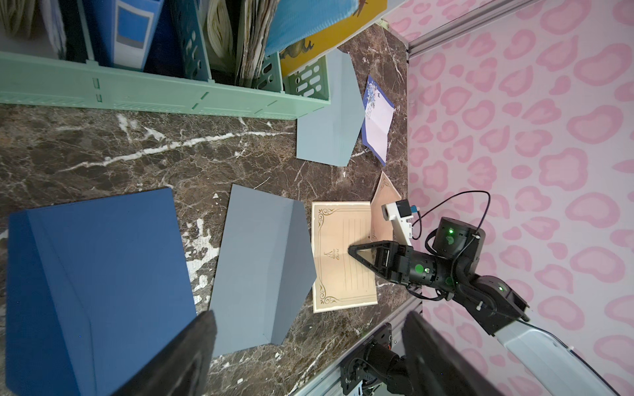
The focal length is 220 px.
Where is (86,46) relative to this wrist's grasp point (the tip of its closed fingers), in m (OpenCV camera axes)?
(-0.152, -0.147, 0.055)

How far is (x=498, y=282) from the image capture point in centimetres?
36.5

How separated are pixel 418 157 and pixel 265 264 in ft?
2.02

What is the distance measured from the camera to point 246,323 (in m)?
0.33

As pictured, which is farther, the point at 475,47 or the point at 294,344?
the point at 475,47

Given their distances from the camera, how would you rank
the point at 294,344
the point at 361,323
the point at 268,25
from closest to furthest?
the point at 268,25, the point at 294,344, the point at 361,323

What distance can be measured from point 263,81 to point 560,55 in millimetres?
661

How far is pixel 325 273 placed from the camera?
43.7 centimetres

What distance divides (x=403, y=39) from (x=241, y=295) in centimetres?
76.2

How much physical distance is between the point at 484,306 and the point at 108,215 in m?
0.52

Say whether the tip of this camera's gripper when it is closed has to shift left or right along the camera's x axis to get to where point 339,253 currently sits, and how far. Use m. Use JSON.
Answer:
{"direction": "right", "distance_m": 0.062}

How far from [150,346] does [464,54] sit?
0.89 metres

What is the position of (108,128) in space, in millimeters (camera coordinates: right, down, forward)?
(-205, -66, 226)

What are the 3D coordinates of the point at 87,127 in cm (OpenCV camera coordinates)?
(-21.6, -6.4, 21.6)

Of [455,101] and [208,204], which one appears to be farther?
[455,101]

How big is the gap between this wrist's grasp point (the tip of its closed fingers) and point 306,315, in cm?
34.9

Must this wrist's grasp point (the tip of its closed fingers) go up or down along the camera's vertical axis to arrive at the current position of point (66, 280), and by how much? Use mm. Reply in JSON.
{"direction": "down", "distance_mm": 23}

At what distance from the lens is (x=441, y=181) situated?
2.251 feet

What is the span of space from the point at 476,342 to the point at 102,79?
3.061 feet

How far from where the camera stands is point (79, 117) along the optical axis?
212 millimetres

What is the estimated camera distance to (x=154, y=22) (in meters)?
0.13

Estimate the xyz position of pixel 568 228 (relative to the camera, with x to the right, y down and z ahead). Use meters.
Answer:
(0.586, 0.066, 0.500)

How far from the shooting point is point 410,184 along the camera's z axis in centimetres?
75.4

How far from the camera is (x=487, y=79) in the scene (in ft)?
1.91

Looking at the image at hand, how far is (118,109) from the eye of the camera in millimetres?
226

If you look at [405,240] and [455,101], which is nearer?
[405,240]

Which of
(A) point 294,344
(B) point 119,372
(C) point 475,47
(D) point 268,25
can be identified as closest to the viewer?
(D) point 268,25
